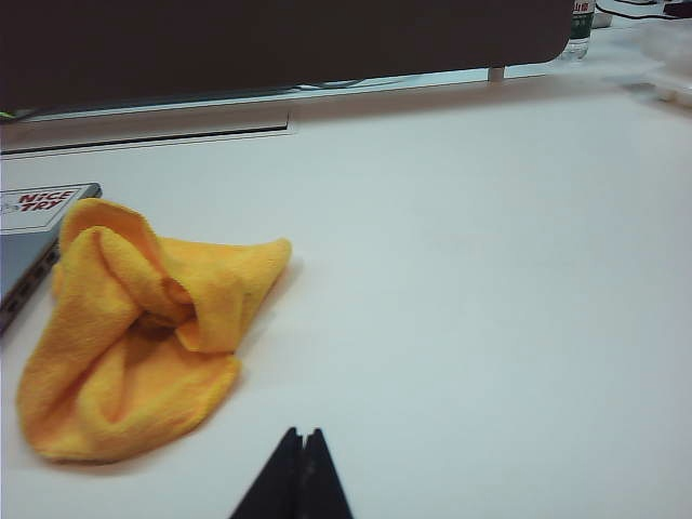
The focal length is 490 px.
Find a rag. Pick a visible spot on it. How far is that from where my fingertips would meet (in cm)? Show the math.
Where the fingertips would meet: at (306, 449), depth ≈ 9.6 cm
Rag: at (142, 325), depth ≈ 30.6 cm
Ahead = object depth - fingertip depth = 30.6 - 9.6 = 21.0 cm
Right of the fingertips ≈ -12.1 cm
Down from the fingertips ≈ 0.5 cm
Distance = sqrt(ahead^2 + right^2 + down^2) = sqrt(21.0^2 + (-12.1)^2 + 0.5^2) = 24.2 cm
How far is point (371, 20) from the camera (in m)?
0.672
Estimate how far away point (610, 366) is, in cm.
27.7
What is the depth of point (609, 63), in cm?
77.9
